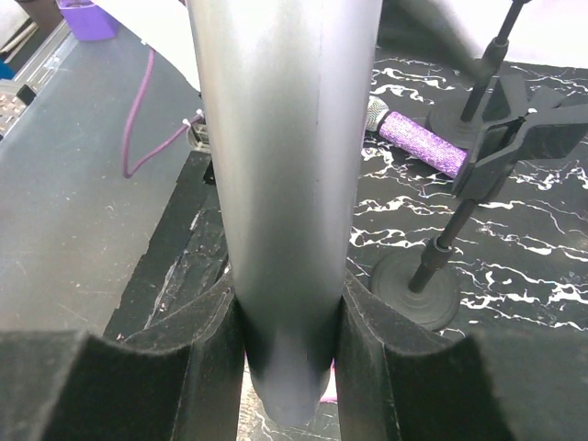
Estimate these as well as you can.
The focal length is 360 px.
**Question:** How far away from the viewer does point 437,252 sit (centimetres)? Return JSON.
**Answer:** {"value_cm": 32.2}

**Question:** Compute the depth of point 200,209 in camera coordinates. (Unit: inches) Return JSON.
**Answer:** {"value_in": 21.2}

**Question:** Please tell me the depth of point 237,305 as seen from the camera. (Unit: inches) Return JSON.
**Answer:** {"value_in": 4.2}

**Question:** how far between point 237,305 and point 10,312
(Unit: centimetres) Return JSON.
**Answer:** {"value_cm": 55.3}

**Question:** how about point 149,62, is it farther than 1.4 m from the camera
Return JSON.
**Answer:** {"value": false}

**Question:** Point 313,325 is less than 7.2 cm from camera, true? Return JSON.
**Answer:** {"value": false}

